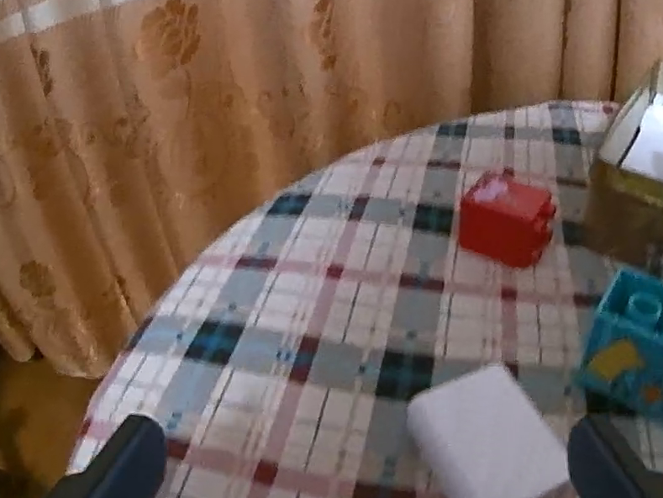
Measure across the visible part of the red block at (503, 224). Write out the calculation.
Actual span ≈ 4.1 cm
Edge pixels: (491, 258), (519, 182)
Apparent span = √((519 − 491)² + (258 − 182)²) = 81 px
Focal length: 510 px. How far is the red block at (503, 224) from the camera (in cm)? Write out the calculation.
Distance from the camera = focal length × actual span / apparent span = 510 × 4.1 / 81 = 25.8 cm
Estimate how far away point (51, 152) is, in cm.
67.2
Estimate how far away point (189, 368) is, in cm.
20.4
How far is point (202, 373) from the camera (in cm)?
20.2
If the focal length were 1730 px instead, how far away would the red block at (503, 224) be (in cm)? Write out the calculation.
Distance from the camera = focal length × actual span / apparent span = 1730 × 4.1 / 81 = 87.6 cm
